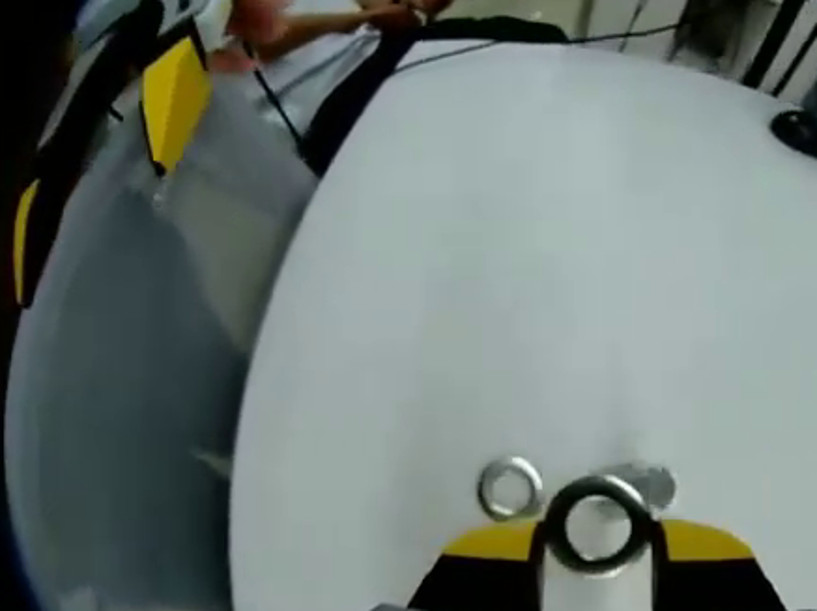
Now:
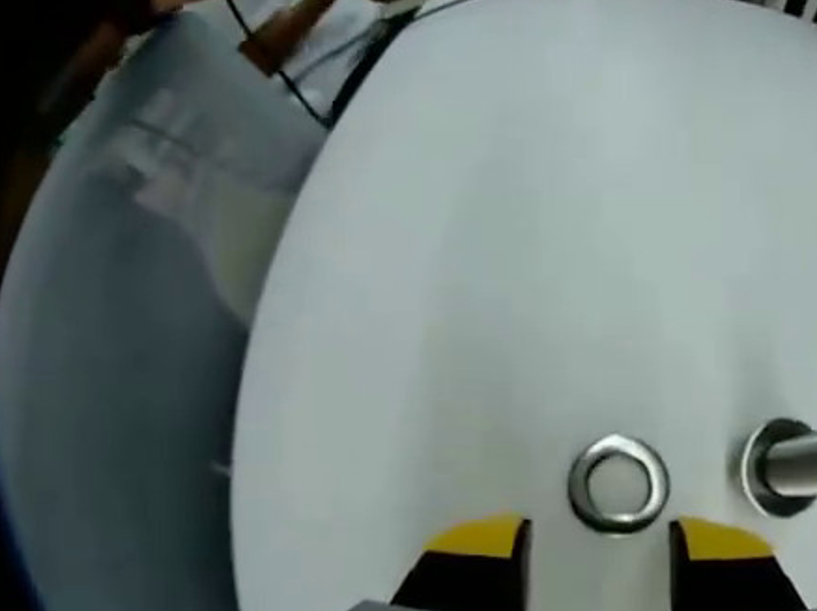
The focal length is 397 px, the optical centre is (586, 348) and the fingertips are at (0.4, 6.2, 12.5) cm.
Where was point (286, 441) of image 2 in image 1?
[287, 448]
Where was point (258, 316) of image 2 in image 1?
[259, 341]
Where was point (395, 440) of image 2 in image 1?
[379, 457]
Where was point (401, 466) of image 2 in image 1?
[384, 479]
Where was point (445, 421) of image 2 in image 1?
[418, 444]
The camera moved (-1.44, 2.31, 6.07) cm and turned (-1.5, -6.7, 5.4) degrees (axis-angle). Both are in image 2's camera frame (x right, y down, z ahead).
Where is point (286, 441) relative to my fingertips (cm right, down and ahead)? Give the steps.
Match in image 1: (287, 448)
Lens distortion: too large to triangulate
Depth ~ 13.5 cm
Right of the camera ~ -13.2 cm
Down from the camera ~ 4.1 cm
From the fingertips = (right, down, depth) - fingertips = (-13.2, 4.1, 13.5) - (0.4, 6.2, 12.5) = (-13.6, -2.1, 1.0) cm
Would closing now pinch that exact spot? no
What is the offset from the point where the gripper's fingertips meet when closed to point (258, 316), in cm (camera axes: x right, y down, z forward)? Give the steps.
Match in image 1: (259, 341)
Lens distortion: too large to triangulate
Depth ~ 15.4 cm
Right of the camera ~ -17.0 cm
Down from the camera ~ -1.6 cm
From the fingertips = (right, down, depth) - fingertips = (-17.0, -1.6, 15.4) - (0.4, 6.2, 12.5) = (-17.4, -7.8, 2.9) cm
Would closing now pinch that exact spot? no
